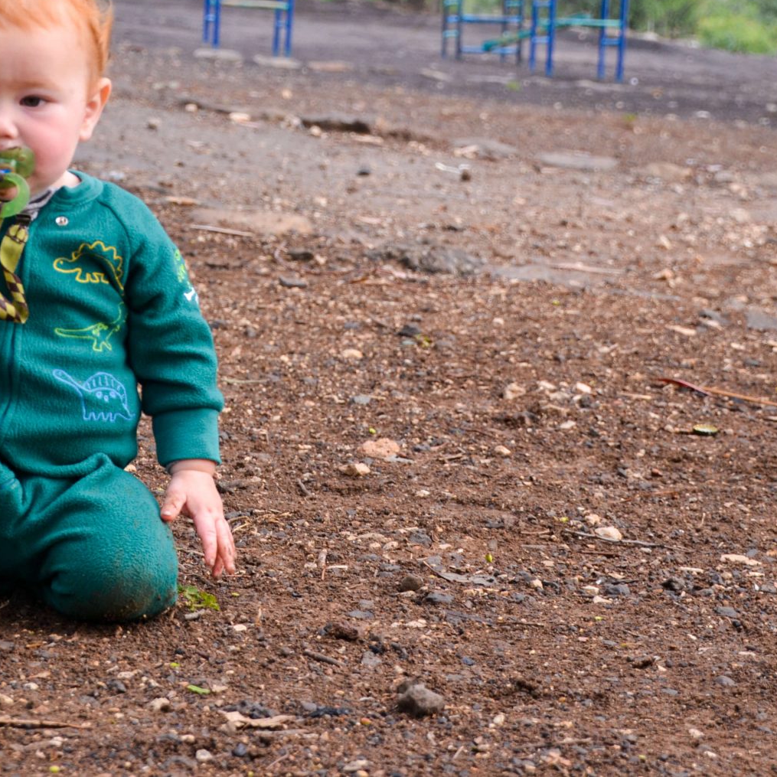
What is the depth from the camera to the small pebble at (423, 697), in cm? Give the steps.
Opposite edges: (396, 701), (444, 701)
Physical span across the view ≈ 6.3 cm
Span in the image = 444 - 396 = 48 px
Focal length ≈ 1380 px
Depth = focal length × physical span / span in the image = 1380 × 6.3 / 48 = 181.1 cm
